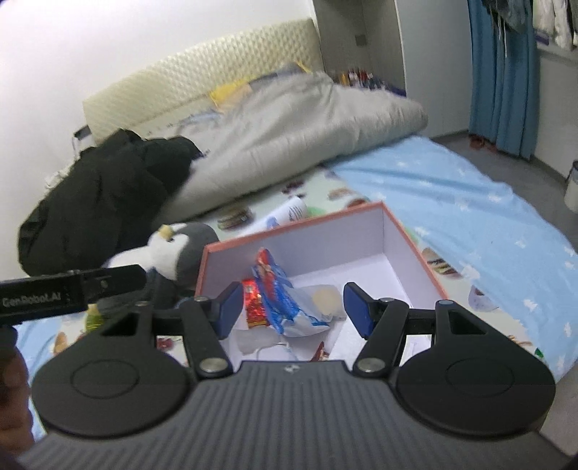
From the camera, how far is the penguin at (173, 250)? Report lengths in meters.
0.463 m
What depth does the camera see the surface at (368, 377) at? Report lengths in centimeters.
5.3 cm
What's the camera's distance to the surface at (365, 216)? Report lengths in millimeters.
423 mm
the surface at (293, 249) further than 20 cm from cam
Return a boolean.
true
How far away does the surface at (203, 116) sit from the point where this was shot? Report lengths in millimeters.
1315 mm
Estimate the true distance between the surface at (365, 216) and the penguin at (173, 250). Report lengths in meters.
0.346 m
